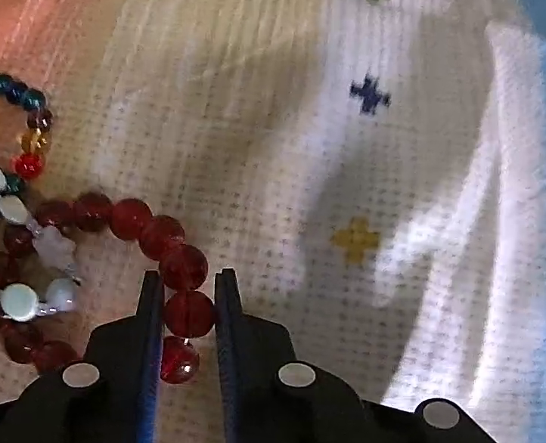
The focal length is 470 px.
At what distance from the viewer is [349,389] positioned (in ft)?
0.258

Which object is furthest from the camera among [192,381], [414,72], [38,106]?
[414,72]

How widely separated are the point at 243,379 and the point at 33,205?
0.101 metres

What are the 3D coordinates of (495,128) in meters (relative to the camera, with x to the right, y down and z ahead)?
(0.089, -0.034, 0.167)

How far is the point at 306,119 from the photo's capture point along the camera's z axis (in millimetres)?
160

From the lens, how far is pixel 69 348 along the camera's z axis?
125mm

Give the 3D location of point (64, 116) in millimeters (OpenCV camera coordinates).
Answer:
(-74, -37, 152)

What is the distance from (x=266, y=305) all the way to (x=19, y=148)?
10.2 centimetres

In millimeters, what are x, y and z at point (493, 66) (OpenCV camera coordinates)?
(98, -63, 177)

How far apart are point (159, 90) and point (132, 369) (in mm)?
110

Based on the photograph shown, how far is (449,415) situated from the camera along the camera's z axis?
0.238ft

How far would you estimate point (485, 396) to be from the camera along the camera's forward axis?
0.138 meters

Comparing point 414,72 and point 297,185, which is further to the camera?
point 414,72

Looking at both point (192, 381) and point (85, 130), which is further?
point (85, 130)

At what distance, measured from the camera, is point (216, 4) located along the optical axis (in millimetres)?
173

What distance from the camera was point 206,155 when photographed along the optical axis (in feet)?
0.501

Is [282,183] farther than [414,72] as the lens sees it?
No

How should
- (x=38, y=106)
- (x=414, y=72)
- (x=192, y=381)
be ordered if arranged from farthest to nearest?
(x=414, y=72), (x=38, y=106), (x=192, y=381)

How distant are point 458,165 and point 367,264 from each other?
2.05 inches

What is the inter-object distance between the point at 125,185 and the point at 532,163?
6.09 inches

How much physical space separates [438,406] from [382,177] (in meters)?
0.094

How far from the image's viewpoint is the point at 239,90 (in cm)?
16.2

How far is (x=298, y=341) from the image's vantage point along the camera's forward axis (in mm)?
136
